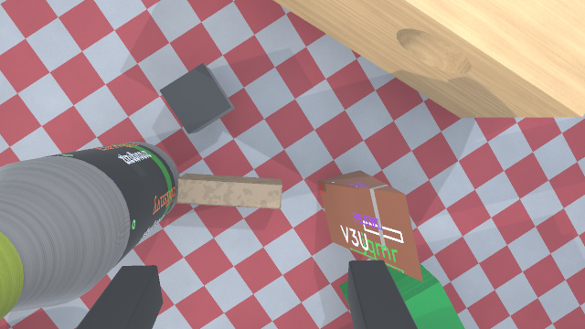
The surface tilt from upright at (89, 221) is 22 degrees.
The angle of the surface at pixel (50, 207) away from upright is 22 degrees.
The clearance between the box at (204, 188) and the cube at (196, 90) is 2.5cm.
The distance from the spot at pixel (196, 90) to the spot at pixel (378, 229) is 12.0cm.
